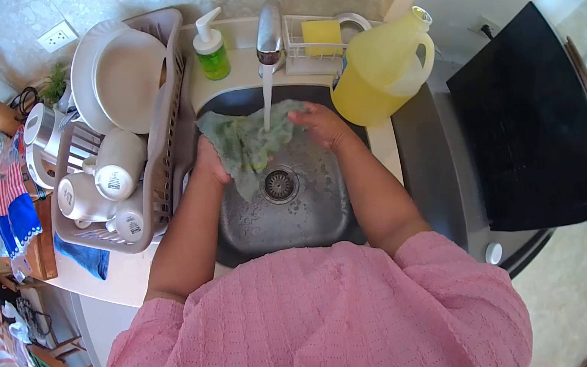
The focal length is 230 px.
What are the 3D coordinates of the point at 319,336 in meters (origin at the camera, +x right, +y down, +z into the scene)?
(0.023, 0.134, 0.171)

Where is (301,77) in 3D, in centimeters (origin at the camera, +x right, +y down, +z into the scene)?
(1.8, -23.4, 48.3)

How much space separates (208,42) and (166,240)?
35.3 centimetres

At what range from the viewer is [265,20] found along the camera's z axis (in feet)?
0.70

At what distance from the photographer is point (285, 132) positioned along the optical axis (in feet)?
1.40

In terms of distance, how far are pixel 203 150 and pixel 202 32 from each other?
218mm

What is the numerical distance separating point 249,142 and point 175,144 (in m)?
0.15

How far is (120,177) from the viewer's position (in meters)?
0.26

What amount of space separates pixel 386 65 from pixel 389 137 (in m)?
0.22

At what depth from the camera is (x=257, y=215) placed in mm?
644

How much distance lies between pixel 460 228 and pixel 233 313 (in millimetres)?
369

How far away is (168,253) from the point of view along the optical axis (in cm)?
29.7

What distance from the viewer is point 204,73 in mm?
469

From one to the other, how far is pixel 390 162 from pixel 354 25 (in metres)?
0.32

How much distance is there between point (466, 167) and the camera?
1.060 feet

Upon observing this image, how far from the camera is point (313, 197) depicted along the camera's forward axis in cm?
67.4

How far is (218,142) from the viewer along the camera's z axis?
380mm

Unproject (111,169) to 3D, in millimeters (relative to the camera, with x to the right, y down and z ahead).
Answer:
(-248, -14, 248)

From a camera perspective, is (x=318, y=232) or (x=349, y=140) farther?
(x=318, y=232)
